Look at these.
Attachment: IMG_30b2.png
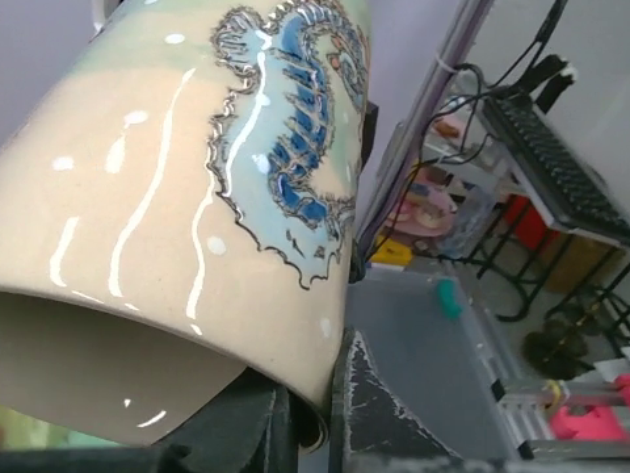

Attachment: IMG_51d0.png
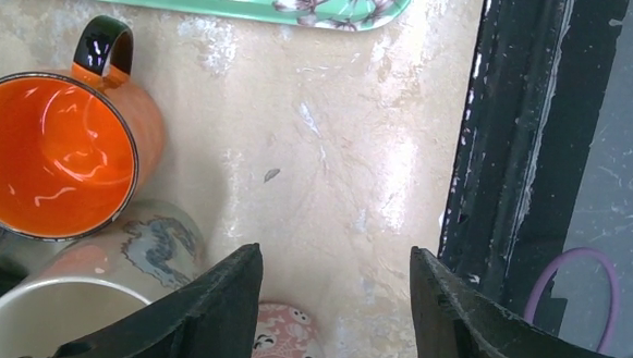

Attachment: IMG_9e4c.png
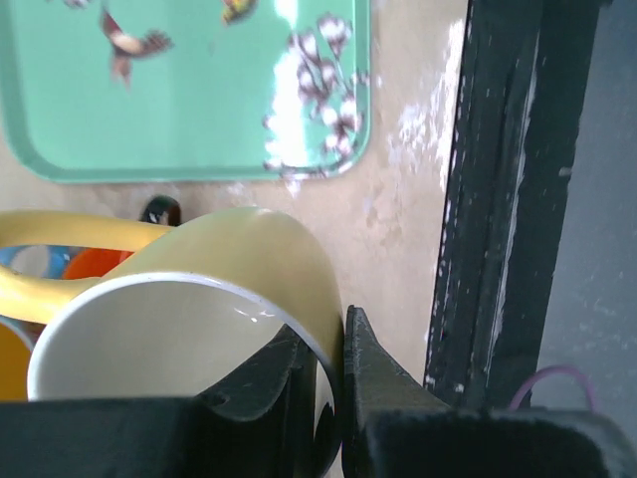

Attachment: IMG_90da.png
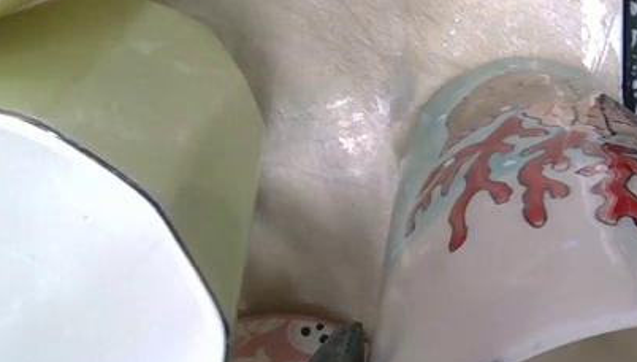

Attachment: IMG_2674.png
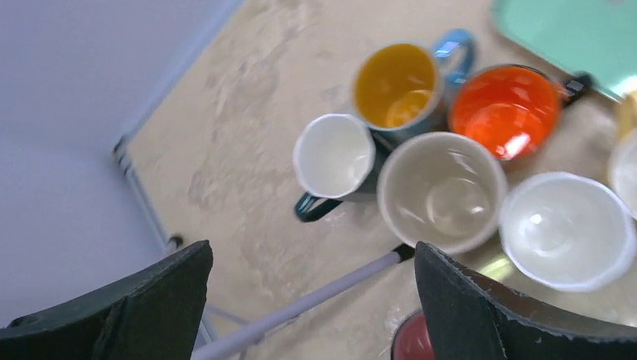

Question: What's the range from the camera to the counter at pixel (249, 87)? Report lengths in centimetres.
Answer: Approx. 55 cm.

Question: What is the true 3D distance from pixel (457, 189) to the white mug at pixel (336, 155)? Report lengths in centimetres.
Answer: Approx. 12 cm.

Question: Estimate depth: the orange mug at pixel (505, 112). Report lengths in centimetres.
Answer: Approx. 35 cm.

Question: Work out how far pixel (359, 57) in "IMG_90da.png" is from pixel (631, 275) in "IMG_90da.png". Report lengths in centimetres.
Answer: Approx. 13 cm.

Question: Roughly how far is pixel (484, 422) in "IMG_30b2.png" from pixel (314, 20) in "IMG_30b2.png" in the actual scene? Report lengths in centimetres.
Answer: Approx. 83 cm.

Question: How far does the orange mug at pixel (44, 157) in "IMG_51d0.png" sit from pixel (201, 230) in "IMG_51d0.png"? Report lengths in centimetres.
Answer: Approx. 11 cm.

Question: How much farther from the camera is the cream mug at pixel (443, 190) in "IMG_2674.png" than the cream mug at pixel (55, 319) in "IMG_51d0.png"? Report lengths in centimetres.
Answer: 5 cm.

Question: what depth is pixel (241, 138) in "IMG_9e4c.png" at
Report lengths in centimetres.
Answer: Approx. 38 cm.

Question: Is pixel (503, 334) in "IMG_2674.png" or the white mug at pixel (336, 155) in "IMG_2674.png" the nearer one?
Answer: Pixel (503, 334) in "IMG_2674.png".

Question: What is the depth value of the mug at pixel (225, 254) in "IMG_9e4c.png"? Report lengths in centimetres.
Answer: Approx. 12 cm.

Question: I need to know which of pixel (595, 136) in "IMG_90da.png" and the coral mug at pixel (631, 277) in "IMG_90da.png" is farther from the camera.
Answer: Pixel (595, 136) in "IMG_90da.png".

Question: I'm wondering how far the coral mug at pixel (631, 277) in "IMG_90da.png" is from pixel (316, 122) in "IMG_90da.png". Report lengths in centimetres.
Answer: Approx. 14 cm.

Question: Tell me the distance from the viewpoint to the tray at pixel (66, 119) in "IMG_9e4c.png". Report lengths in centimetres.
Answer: Approx. 39 cm.

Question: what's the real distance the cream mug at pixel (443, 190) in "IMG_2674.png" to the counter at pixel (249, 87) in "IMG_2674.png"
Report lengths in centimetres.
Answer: Approx. 36 cm.

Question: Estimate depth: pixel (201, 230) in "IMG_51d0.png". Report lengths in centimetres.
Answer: Approx. 36 cm.

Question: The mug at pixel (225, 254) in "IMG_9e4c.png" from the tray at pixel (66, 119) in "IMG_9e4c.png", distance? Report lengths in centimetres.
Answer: Approx. 35 cm.

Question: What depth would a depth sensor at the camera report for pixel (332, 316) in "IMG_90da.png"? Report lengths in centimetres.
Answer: Approx. 25 cm.

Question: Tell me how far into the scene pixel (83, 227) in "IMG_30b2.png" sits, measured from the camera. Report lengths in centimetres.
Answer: Approx. 10 cm.

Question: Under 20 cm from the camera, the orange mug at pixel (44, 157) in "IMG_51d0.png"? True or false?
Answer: False.

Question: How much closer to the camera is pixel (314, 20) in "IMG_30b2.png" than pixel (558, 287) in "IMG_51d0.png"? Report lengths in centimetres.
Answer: 23 cm.

